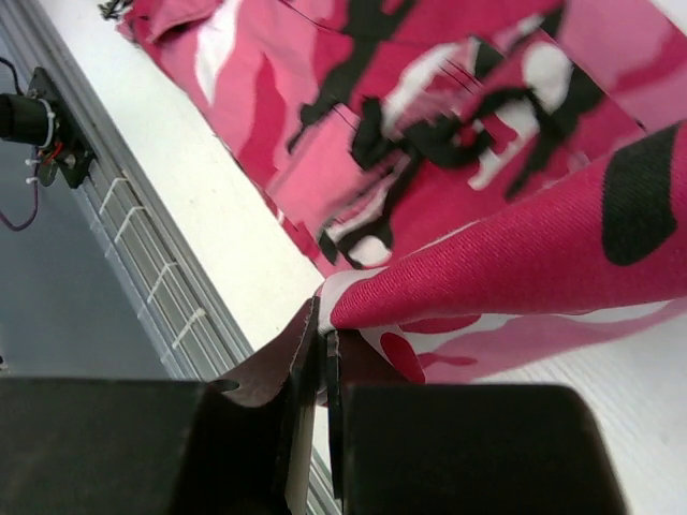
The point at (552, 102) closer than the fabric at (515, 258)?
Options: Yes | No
No
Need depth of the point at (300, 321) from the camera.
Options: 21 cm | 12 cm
12 cm
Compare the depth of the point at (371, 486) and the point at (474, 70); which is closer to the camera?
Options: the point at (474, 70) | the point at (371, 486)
the point at (371, 486)
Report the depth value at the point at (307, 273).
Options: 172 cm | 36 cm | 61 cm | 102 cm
36 cm
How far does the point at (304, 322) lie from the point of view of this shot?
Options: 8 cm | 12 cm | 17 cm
12 cm
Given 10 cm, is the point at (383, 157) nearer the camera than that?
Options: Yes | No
No
